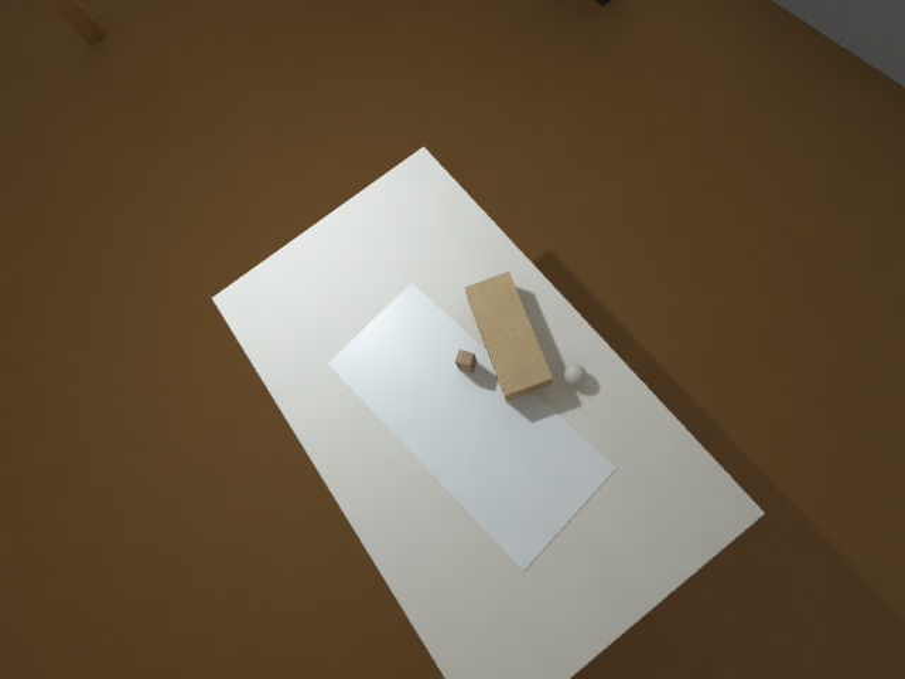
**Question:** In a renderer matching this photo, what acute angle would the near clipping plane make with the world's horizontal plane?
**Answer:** ~19 deg

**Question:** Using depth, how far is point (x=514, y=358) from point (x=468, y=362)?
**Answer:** ~8.8 cm

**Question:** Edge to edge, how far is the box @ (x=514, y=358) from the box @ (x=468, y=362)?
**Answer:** ~2.7 cm

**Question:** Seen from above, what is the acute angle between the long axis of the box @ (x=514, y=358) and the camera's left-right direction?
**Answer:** ~71 deg

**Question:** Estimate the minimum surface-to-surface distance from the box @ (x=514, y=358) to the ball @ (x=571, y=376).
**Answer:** ~2.7 cm

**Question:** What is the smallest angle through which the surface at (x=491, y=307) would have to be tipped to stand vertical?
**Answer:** ~90 deg

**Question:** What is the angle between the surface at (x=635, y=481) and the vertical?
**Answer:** ~90 deg

